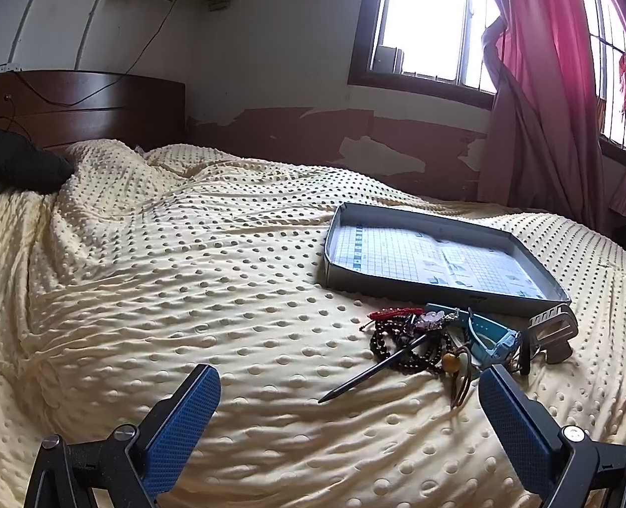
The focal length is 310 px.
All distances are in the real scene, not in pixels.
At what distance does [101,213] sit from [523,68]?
1.567 metres

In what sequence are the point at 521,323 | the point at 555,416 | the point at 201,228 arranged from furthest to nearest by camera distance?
the point at 201,228, the point at 521,323, the point at 555,416

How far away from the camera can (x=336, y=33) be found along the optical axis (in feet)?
3.704

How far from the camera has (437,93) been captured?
109.8 centimetres

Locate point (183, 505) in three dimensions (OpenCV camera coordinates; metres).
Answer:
(-0.088, 0.153, 0.131)

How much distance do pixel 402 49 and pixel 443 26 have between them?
254 mm

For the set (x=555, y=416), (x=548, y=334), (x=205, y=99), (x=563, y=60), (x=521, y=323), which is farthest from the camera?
(x=205, y=99)

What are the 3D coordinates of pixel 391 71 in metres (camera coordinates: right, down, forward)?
(0.324, -0.828, 1.168)

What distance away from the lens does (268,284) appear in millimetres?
312

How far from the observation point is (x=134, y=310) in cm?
24.4

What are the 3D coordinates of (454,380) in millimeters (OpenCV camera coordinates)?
(121, 108, 227)

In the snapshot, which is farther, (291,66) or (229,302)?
(291,66)

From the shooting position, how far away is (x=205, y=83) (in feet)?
4.467

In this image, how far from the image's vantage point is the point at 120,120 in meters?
1.007

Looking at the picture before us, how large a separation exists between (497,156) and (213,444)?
51.43 inches

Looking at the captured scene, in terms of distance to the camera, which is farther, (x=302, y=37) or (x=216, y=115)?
(x=216, y=115)

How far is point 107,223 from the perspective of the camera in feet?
1.415

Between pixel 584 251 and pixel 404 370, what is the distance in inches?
23.27

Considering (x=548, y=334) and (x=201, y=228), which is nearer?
(x=548, y=334)

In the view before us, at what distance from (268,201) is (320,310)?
356mm

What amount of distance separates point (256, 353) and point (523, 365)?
0.787 ft

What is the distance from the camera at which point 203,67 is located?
1335mm

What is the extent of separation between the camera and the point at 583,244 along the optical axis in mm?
511
